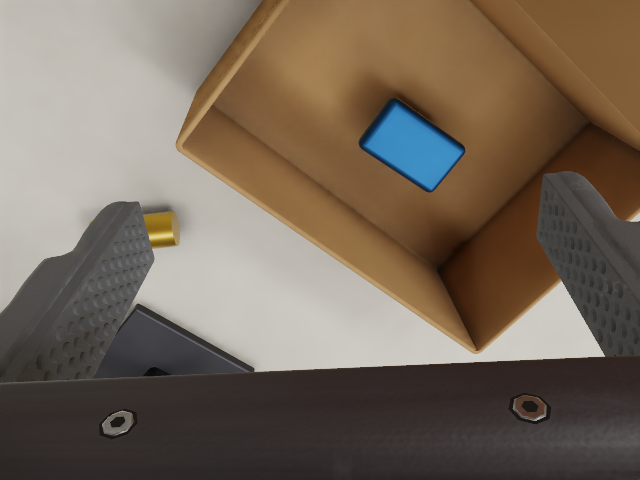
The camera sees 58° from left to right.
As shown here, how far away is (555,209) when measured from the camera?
5.68 inches

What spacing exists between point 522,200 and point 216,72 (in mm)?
205

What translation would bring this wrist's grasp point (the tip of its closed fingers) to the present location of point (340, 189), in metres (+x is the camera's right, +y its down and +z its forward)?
(0.008, -0.026, 0.200)

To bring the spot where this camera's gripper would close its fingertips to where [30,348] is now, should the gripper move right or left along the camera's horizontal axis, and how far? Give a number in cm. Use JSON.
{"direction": "left", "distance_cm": 6.0}

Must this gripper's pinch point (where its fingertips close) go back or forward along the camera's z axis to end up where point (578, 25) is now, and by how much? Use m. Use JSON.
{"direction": "forward", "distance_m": 0.051}

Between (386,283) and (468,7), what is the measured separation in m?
0.159

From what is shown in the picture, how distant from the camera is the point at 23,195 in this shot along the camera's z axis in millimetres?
351

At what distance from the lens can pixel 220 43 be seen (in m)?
0.319

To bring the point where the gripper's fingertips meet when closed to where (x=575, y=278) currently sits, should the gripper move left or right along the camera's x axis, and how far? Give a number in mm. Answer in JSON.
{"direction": "right", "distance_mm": 54}

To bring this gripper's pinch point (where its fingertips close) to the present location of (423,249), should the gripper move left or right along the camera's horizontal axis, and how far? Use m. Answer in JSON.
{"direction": "right", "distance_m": 0.065}

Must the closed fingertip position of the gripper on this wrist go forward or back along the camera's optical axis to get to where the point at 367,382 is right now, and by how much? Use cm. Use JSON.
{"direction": "back", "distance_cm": 8.9}

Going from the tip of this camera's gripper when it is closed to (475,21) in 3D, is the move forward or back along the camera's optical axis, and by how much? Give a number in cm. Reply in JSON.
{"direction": "forward", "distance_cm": 15.8}

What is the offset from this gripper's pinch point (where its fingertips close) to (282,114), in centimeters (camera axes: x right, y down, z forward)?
(-2.7, -6.7, 17.4)

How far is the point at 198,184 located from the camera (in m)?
0.357

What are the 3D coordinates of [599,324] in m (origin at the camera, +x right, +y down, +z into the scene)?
(0.058, 0.018, 0.121)

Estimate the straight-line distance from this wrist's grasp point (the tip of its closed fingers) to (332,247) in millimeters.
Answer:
124

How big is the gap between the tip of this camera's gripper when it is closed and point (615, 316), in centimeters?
7.6

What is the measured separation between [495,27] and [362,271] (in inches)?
6.24

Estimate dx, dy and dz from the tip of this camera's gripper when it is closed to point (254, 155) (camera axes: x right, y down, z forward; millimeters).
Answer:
(-41, -40, 150)

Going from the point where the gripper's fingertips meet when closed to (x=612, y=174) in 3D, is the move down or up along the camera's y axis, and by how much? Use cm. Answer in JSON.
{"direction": "up", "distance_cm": 3.0}
